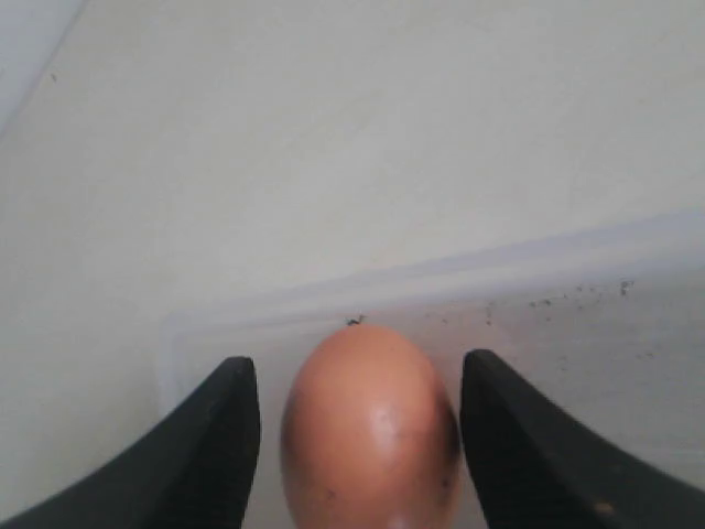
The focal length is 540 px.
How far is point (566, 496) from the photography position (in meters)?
0.067

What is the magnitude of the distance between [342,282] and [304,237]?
2.2 centimetres

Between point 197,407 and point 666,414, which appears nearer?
point 197,407

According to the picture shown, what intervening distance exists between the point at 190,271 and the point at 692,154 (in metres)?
0.178

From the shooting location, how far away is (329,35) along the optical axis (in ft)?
0.588

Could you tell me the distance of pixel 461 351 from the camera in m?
0.148

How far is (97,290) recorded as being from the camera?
26.8 cm

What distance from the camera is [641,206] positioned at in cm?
12.1

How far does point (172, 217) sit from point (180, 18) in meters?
0.084

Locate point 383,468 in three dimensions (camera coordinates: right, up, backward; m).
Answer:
(0.006, -0.043, -0.103)

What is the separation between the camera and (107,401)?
261mm

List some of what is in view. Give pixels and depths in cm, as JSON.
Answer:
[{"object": "shell", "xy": [368, 441], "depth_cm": 10.5}]

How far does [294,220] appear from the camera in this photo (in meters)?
0.187

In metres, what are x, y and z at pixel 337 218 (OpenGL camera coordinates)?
(-0.004, 0.008, -0.175)

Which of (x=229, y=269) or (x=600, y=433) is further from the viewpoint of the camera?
(x=229, y=269)

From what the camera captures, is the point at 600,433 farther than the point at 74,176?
No

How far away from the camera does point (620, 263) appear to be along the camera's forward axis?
0.405 ft

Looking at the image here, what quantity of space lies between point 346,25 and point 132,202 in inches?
5.27
